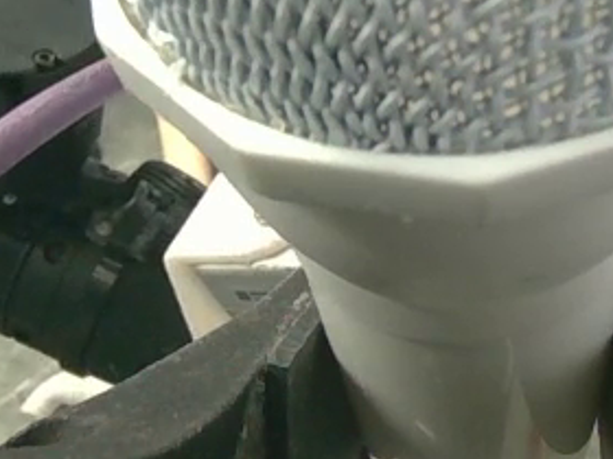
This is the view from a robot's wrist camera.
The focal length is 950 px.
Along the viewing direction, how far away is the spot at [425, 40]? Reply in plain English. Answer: Looking through the camera, the spot at [425, 40] is about 6 centimetres away.
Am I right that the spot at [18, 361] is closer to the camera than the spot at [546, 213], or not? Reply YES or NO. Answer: NO
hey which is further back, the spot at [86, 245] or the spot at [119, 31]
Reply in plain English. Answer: Ranking the spot at [86, 245] and the spot at [119, 31] by depth, the farther comes out as the spot at [86, 245].
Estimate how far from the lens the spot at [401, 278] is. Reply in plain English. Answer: The estimated depth of the spot at [401, 278] from the camera is 8 centimetres.
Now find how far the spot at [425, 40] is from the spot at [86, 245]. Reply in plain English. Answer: Between the spot at [86, 245] and the spot at [425, 40], the distance is 23 centimetres.
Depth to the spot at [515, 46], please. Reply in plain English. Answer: The spot at [515, 46] appears at a camera distance of 6 centimetres.
